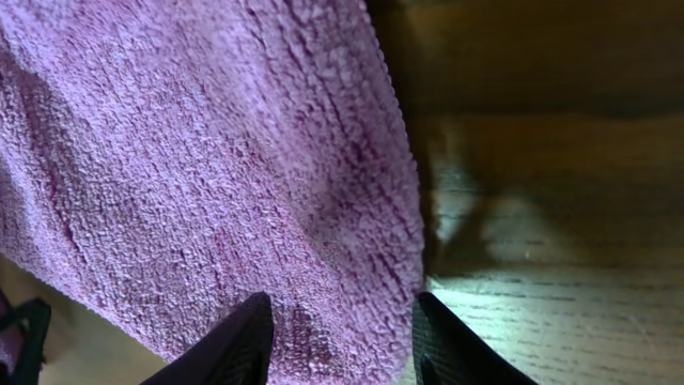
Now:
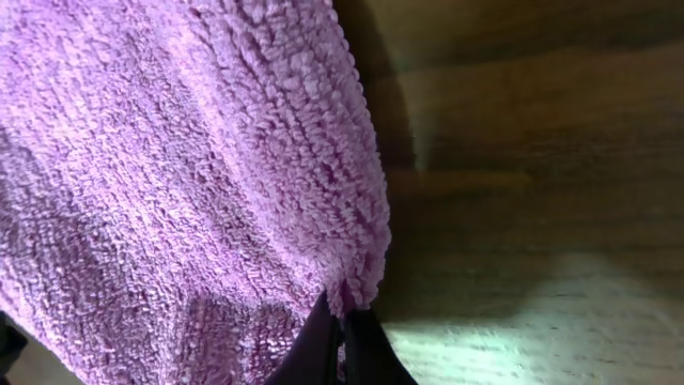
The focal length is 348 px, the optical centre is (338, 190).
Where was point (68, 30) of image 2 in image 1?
[123, 18]
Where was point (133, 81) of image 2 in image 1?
[181, 65]
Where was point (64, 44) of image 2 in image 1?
[119, 29]
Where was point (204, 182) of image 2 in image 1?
[241, 156]
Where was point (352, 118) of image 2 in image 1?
[379, 104]
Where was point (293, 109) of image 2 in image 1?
[329, 95]
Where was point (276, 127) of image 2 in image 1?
[313, 110]
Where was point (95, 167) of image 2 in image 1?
[139, 139]
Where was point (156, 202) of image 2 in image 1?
[196, 173]
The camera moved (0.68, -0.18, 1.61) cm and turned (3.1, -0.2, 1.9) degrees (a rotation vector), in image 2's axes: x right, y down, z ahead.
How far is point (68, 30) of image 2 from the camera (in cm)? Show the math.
In image 1: (123, 18)
Lens distortion: small
Without the rotation = (123, 18) rotated by (-3.1, 0.2, -1.9) degrees = (125, 48)
Disparity in x = 125 − 68 = 57 px
Pixels from centre = 125 − 338 = -213 px
Depth = (focal length × move right − pixels from centre × move ahead) ÷ disparity = (348 × 0.68 − (-213) × 1.61) ÷ 57 = (236.64 − (-342.93)) ÷ 57 = 579.57 ÷ 57 = 10.2 cm
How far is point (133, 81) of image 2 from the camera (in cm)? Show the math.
In image 1: (181, 65)
Lens distortion: small
Without the rotation = (181, 65) rotated by (-3.1, 0.2, -1.9) degrees = (181, 91)
Disparity in x = 181 − 133 = 48 px
Pixels from centre = 181 − 338 = -157 px
Depth = (focal length × move right − pixels from centre × move ahead) ÷ disparity = (348 × 0.68 − (-157) × 1.61) ÷ 48 = (236.64 − (-252.77)) ÷ 48 = 489.41 ÷ 48 = 10.2 cm
